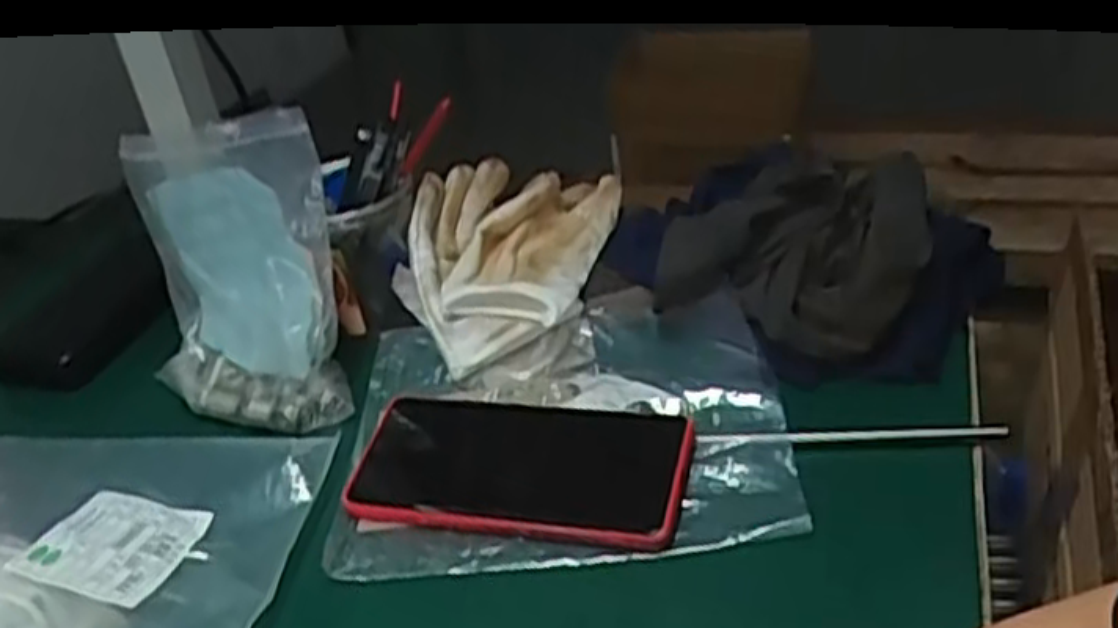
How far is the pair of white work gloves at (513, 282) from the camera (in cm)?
64.6
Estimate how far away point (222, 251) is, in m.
0.584
